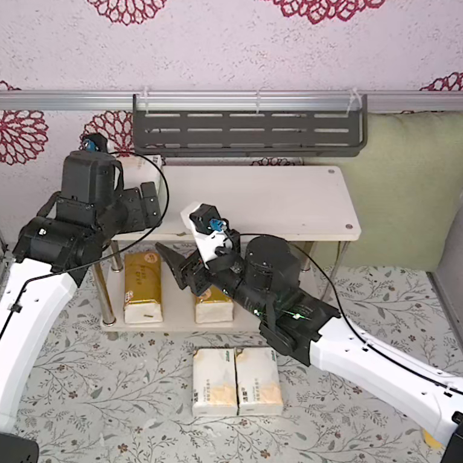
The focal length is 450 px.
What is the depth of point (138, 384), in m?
0.980
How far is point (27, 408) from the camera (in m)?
0.942
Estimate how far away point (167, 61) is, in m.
0.916
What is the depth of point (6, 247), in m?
1.269
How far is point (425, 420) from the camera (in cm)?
48.9
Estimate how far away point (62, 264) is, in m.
0.492
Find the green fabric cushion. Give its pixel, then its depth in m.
(402, 189), 1.001 m
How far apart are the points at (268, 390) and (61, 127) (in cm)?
73.4
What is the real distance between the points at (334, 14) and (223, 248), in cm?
56.6
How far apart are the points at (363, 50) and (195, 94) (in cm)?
34.7
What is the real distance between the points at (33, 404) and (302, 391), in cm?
57.1
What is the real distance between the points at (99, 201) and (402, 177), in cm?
73.4
